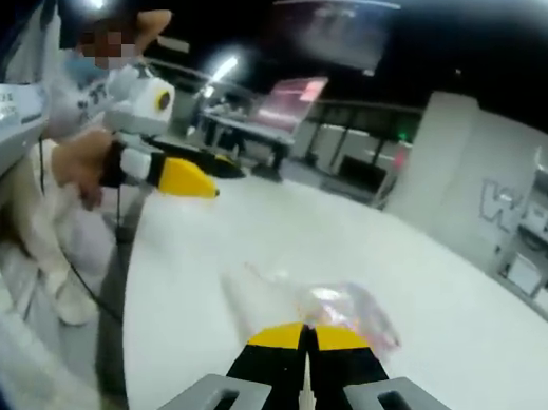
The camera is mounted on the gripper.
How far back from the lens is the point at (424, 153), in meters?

about 2.445 meters

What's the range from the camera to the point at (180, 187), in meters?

about 0.180 meters

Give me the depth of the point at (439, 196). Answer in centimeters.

about 221.1 centimeters

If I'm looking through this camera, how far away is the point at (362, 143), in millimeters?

about 3778 millimeters

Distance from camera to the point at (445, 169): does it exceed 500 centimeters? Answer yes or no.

no

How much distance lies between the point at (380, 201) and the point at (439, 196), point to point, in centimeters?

about 85.9 centimeters

